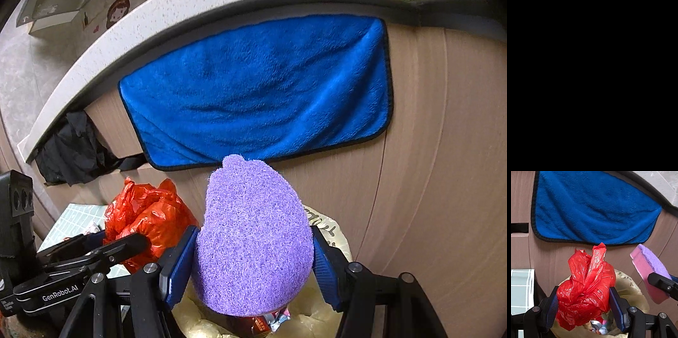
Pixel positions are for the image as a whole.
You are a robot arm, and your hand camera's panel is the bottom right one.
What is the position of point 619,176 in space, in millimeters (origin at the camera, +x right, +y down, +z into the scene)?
(60, -175, 187)

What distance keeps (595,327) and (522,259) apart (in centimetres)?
28.6

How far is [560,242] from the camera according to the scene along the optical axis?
0.22 metres

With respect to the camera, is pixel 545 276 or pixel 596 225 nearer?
pixel 596 225

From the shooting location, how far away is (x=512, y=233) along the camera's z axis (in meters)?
0.18

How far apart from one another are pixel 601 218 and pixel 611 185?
7.9cm

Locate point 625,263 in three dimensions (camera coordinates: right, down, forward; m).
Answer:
(0.117, 0.033, 0.391)

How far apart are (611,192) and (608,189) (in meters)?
0.01

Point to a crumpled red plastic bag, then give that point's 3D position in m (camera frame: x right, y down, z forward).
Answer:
[587,290], at (-0.006, 0.035, 0.099)

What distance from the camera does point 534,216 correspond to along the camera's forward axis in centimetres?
16.3

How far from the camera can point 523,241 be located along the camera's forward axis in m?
0.19

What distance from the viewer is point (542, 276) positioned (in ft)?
0.88

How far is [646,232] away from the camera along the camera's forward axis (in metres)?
0.32

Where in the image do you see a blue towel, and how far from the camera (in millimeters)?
(592, 207), 204 millimeters

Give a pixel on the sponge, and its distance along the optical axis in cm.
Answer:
(649,271), 15.0 cm

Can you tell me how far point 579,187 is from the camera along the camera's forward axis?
168 mm

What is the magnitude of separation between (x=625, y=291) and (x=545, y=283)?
9.43 inches

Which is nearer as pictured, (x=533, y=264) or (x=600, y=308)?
(x=600, y=308)

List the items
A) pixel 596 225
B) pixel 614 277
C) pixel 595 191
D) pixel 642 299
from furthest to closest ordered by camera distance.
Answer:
pixel 642 299 > pixel 596 225 > pixel 595 191 > pixel 614 277

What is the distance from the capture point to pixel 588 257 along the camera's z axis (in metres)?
0.11
